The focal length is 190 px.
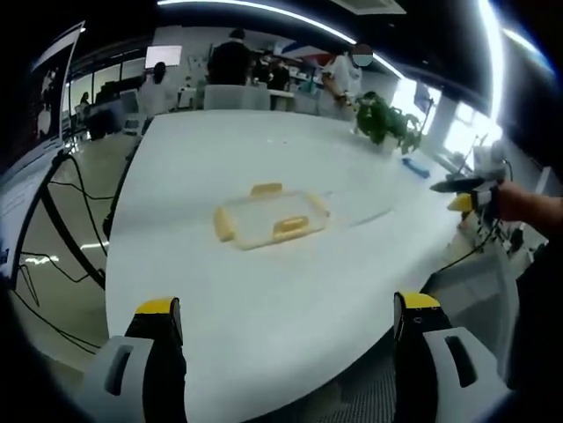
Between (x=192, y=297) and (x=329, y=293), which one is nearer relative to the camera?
(x=192, y=297)

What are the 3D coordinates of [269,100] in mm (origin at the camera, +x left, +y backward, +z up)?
(117, -1084, 737)

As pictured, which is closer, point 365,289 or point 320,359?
point 320,359

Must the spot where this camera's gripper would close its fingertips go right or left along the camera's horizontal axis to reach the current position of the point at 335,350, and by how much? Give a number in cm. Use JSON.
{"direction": "right", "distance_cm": 5.9}

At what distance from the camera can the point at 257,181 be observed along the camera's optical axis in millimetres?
405

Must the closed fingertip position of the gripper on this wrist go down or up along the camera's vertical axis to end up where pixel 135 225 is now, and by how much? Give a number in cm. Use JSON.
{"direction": "up", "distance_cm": 2.8}

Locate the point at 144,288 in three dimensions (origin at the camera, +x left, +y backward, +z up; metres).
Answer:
(0.182, -0.171, -0.098)

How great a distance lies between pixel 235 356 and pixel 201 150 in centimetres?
50.8

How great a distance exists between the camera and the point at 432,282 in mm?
268

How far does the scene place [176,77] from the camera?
2.538 metres

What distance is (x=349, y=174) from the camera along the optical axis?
535 mm

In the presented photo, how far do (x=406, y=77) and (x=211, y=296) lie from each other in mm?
6225

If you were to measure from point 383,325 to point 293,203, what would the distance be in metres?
0.272

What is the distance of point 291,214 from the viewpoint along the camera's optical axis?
340 mm

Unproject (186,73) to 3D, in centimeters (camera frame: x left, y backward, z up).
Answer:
(208.4, -262.2, 284.3)

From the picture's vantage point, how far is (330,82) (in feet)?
4.401

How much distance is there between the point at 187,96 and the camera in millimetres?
2104

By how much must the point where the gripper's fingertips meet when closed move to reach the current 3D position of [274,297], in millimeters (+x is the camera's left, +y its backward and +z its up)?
(13, -90, -55)

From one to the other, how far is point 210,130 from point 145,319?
2.296 ft

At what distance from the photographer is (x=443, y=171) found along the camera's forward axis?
1238 mm

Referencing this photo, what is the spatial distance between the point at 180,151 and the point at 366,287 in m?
0.560

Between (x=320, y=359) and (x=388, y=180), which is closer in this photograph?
(x=320, y=359)

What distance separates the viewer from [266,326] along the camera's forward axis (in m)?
0.183

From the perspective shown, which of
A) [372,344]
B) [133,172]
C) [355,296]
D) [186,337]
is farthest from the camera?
[133,172]

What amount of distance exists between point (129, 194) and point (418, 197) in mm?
848

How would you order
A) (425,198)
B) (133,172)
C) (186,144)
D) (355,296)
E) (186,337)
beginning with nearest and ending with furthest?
(186,337) < (355,296) < (133,172) < (186,144) < (425,198)

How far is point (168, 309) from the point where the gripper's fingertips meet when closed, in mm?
79
